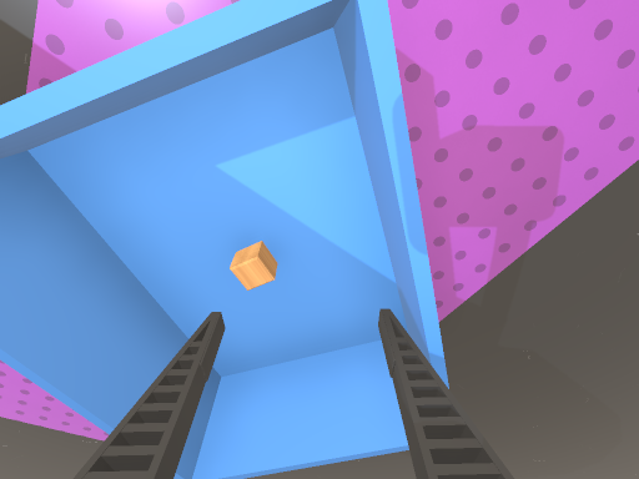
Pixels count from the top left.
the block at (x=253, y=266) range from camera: 6 in
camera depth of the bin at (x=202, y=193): 6 in
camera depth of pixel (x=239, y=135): 5 in
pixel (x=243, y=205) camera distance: 6 in
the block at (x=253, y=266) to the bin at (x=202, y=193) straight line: 2 in
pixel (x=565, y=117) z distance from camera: 5 in
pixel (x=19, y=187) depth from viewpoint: 5 in
